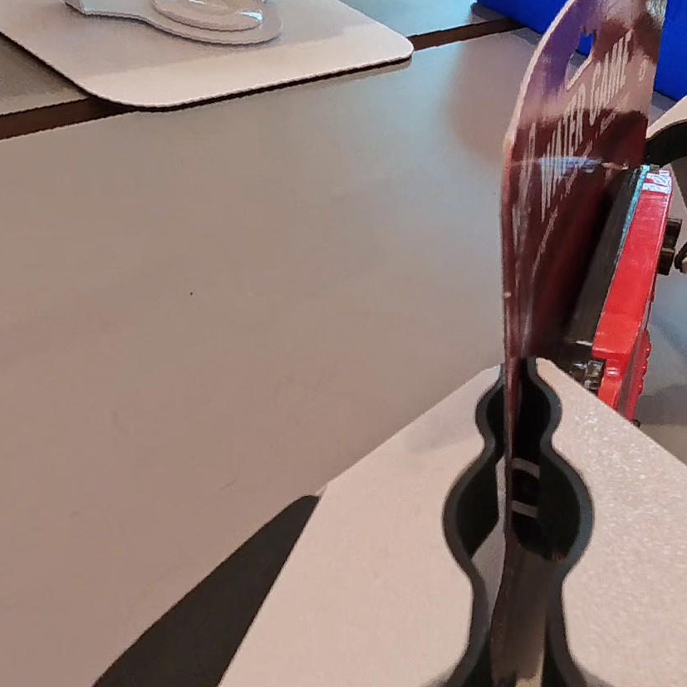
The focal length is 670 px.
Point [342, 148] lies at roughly 0.393 meters from the camera.
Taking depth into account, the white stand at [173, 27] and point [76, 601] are 0.363 meters apart.
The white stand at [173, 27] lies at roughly 0.457 meters from the camera.
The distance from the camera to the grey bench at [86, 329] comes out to 0.270 meters.
